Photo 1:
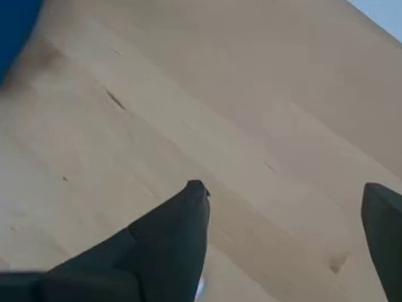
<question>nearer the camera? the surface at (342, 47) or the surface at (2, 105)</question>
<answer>The surface at (342, 47) is closer to the camera.</answer>
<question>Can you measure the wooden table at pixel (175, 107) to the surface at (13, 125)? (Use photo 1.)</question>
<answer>Straight line: 7 in.</answer>
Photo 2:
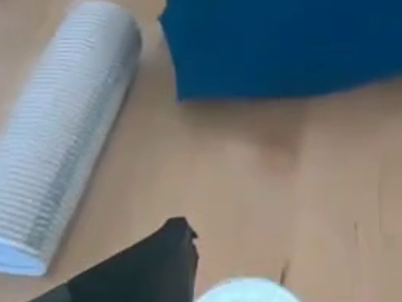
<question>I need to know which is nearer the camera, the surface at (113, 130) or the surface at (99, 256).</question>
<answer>That's the surface at (99, 256).</answer>
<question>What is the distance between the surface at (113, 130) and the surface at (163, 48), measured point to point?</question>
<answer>I'd say 3 in.</answer>
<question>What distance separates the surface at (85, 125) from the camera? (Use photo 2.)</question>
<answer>11 in, roughly.</answer>
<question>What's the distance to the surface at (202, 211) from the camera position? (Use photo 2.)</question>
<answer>11 in.</answer>
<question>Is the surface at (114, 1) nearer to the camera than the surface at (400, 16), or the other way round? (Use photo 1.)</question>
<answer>The surface at (400, 16) is closer to the camera.</answer>
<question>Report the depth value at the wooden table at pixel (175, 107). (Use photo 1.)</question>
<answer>About 14 in from the camera.</answer>
